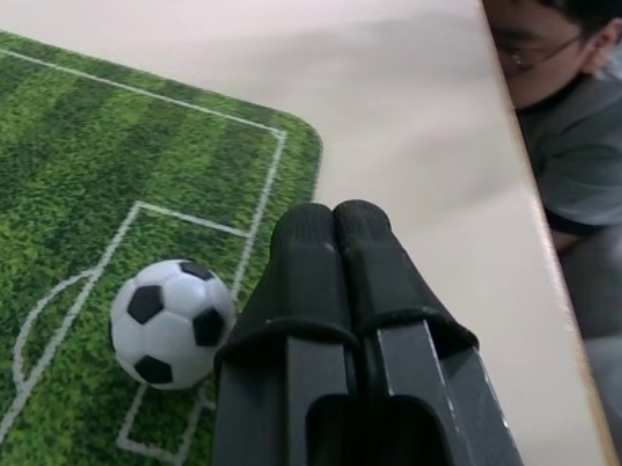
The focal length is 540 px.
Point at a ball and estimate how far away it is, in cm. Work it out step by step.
Location: (174, 313)
Edges: (140, 382), (195, 264)
Apparent size = sqrt((195 - 140)^2 + (382 - 264)^2) = 130 px
Actual size ≈ 2.4 cm
Distance from the camera = focal length * actual size / apparent size = 540 * 2.4 / 130 = 10.0 cm
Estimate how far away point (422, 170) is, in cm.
17.9
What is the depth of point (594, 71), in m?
0.686
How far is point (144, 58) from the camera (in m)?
0.195
